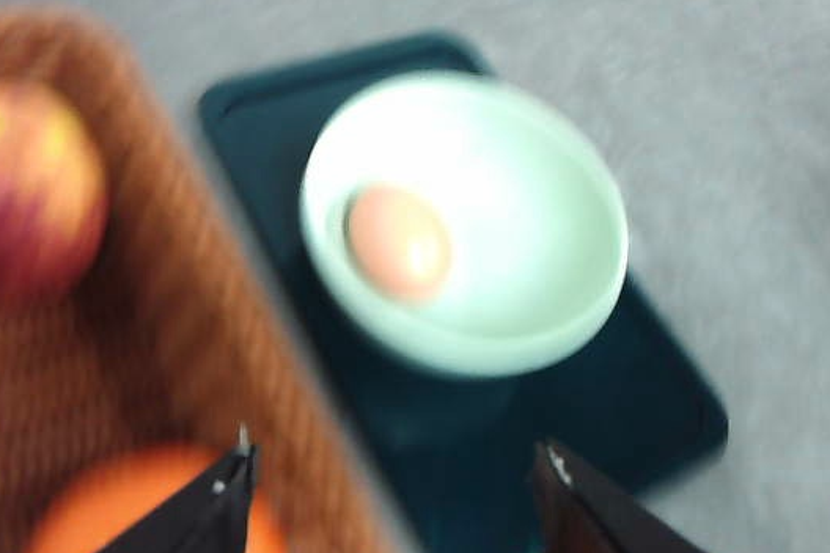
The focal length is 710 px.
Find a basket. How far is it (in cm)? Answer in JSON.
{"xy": [167, 347], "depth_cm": 27.5}
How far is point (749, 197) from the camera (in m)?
0.422
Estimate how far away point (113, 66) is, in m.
0.277
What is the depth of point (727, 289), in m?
0.387
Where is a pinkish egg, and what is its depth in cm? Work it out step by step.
Location: (398, 238)
Edge pixels: (355, 199), (441, 284)
Size in the image = sqrt((441 - 355)^2 + (284 - 199)^2) = 121 px
Physical size: about 5.6 cm
Distance = focal length * physical size / size in the image = 710 * 5.6 / 121 = 32.9 cm
